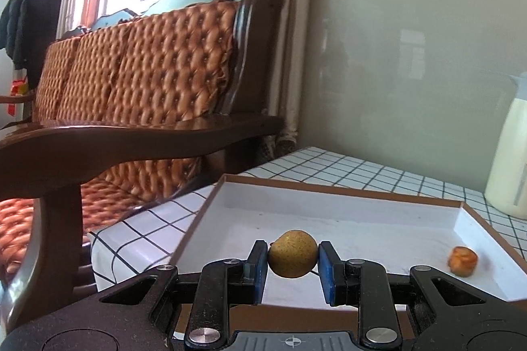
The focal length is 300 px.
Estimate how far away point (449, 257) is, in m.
0.30
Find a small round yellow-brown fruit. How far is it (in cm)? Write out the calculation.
Location: (294, 251)
Edges: (272, 270), (313, 239)
Size in the image = √((313 - 272)² + (270 - 239)²) = 51 px
Real size ≈ 2.4 cm
Depth = focal length · real size / size in the image = 300 · 2.4 / 51 = 14.1 cm
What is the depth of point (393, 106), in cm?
65.5
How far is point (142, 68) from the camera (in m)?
0.73
